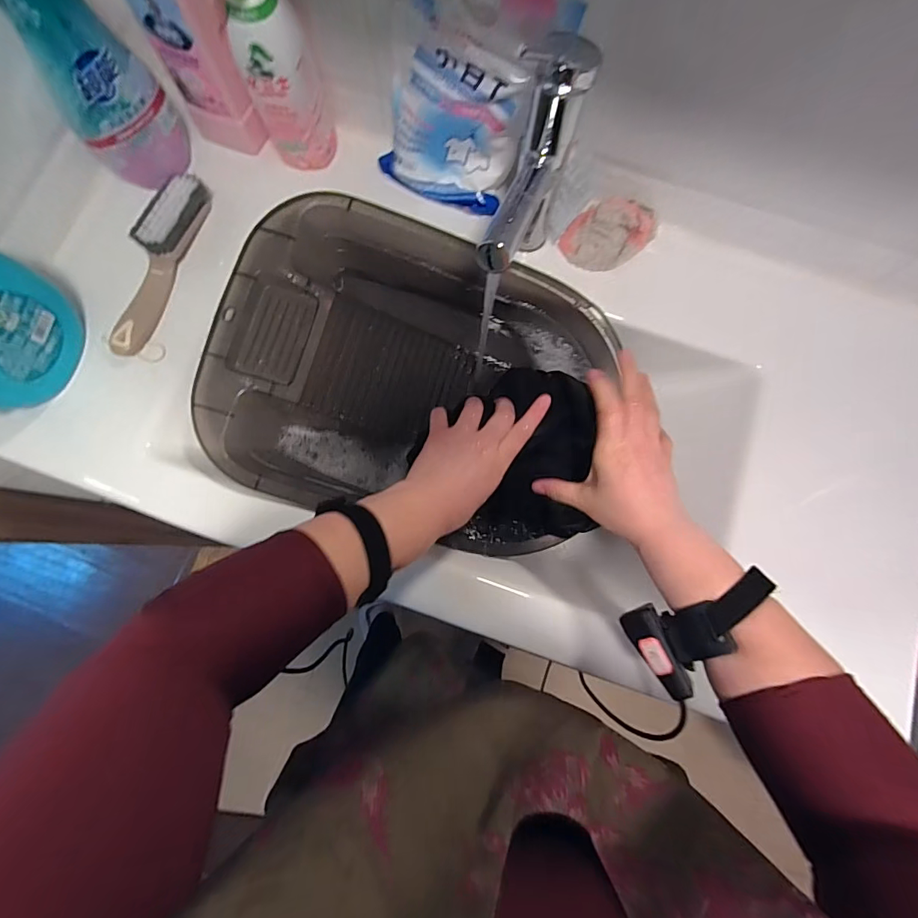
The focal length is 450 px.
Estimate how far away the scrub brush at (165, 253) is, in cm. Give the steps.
Opposite edges: (192, 174), (111, 350)
True size parallel to the image plane ≈ 21.4 cm
Size in pixels = √((192 − 111)² + (350 − 174)²) = 194 px
Depth = focal length × true size / size in pixels = 450 × 21.4 / 194 = 49.6 cm
